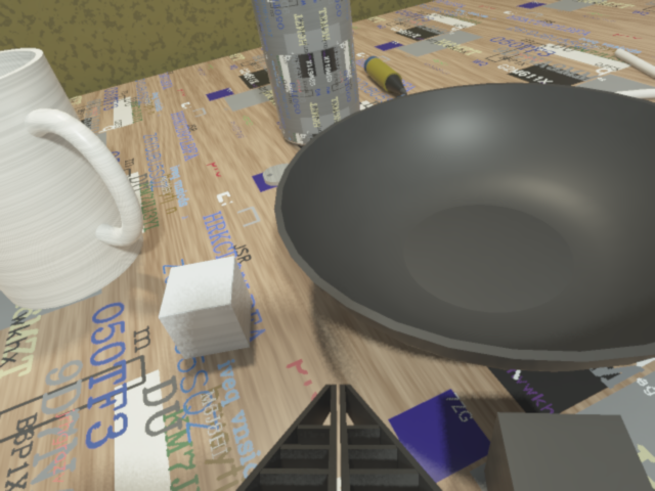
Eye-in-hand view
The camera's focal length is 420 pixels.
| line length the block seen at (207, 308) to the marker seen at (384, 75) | 29 cm |
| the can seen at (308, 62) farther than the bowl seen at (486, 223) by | 6 cm |
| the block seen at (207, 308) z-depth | 17 cm |
